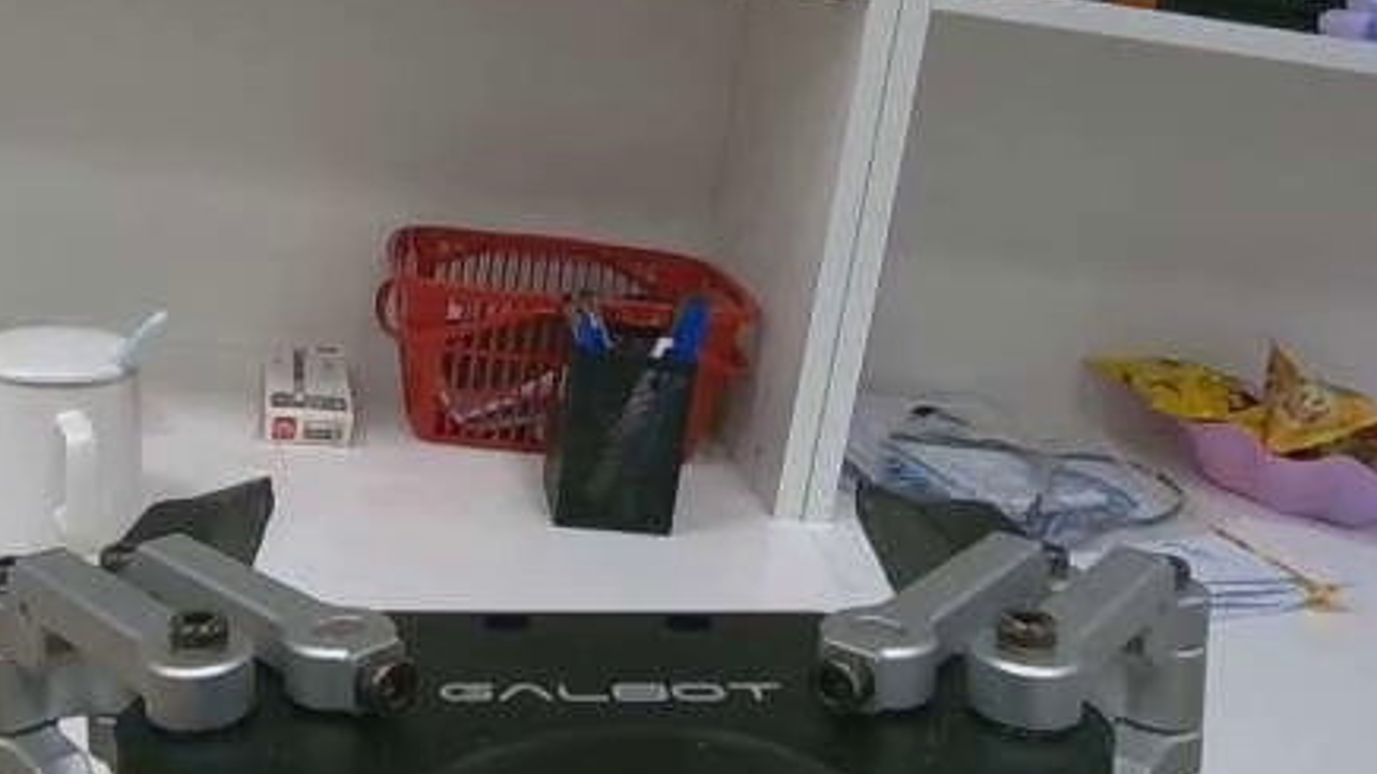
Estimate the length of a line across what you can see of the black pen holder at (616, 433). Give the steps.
Physical span ≈ 7.9 cm
Opposite edges: (549, 423), (683, 444)
Apparent span = sqrt((683 - 549)^2 + (444 - 423)^2) = 136 px
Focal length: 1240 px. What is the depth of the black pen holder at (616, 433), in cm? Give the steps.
Distance = focal length * physical span / apparent span = 1240 * 7.9 / 136 = 72.0 cm
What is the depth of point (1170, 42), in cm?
66.3
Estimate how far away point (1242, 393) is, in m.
0.954
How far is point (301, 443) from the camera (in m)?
0.797
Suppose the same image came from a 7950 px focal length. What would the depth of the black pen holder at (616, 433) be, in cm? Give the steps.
Distance = focal length * physical span / apparent span = 7950 * 7.9 / 136 = 461.8 cm
